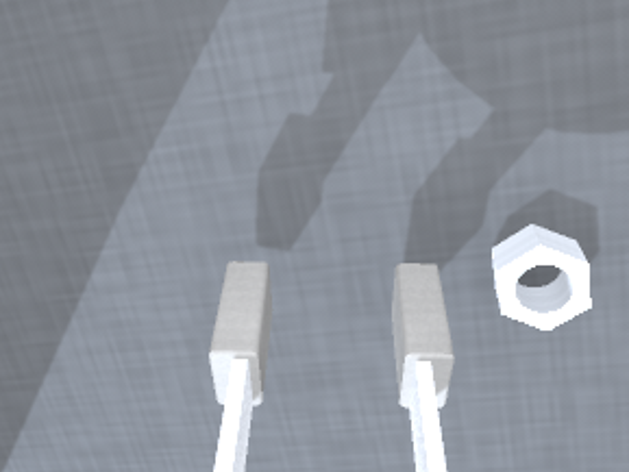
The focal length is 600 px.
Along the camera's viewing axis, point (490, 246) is 14.5 cm out.
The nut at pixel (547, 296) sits 14.4 cm from the camera.
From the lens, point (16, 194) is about 15.7 cm away.
